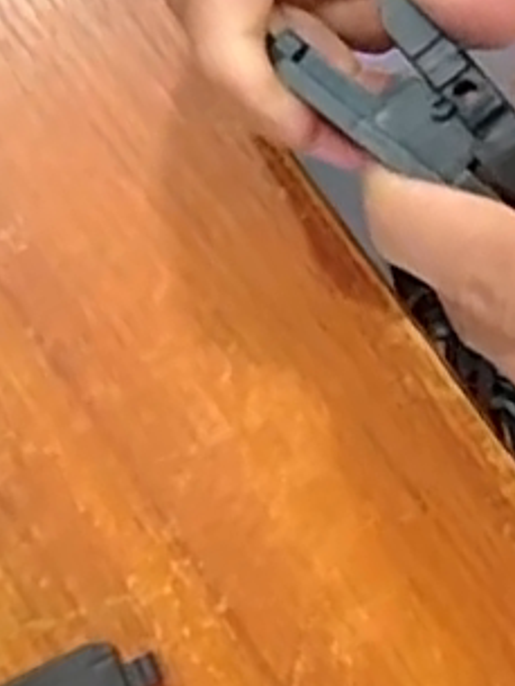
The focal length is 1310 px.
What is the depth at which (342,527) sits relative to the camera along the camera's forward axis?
0.860 ft

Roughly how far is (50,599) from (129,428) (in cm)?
3.6

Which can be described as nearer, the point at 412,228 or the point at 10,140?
the point at 412,228

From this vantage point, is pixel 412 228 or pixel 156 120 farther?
pixel 156 120

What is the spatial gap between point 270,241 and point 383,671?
0.287ft

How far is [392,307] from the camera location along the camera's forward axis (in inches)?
10.52

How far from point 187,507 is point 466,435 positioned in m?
0.057

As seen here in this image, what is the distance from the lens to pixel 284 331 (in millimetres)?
267

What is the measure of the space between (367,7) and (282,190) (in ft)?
0.141

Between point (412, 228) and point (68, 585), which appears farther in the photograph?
point (68, 585)

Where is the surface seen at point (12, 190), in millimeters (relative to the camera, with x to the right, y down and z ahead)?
(-51, -32, 274)

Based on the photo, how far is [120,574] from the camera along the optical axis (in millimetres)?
265

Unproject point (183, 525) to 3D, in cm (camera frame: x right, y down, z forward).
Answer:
(-1.4, 3.6, 26.4)

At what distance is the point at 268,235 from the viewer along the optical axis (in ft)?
0.886

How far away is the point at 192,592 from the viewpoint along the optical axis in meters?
0.263

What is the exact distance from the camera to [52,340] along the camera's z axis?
0.271m

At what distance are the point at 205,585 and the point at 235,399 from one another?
37mm

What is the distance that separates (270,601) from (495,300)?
9.4 centimetres

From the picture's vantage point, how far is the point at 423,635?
0.852ft

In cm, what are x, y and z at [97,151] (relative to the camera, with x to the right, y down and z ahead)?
(-3.3, -4.0, 27.3)

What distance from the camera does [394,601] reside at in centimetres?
26.1
